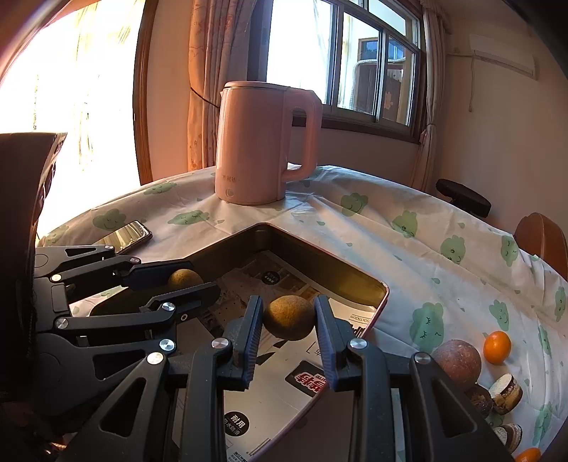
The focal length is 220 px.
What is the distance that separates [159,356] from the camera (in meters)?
0.064

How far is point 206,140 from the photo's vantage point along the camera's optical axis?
0.807 m

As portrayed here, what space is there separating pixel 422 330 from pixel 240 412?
6.96 inches

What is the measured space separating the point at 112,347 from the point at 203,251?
0.127m

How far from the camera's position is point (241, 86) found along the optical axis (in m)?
0.267

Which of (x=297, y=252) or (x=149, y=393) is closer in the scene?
(x=149, y=393)

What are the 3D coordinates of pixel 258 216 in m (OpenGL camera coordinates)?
(-0.043, 0.044, -0.334)

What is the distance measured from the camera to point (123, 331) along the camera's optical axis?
7.3 cm

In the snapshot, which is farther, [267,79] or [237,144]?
[267,79]

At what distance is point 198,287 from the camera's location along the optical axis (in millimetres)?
129

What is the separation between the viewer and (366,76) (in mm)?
1236

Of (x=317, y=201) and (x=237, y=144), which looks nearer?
(x=237, y=144)

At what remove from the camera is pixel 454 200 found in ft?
4.808

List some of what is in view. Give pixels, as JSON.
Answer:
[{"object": "brown round fruit", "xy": [458, 363]}]

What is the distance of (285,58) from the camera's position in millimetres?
912

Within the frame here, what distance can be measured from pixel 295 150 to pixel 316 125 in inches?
37.33

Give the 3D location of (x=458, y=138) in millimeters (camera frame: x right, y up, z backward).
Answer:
(1820, 1124, -1563)

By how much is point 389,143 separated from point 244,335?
1.936 meters
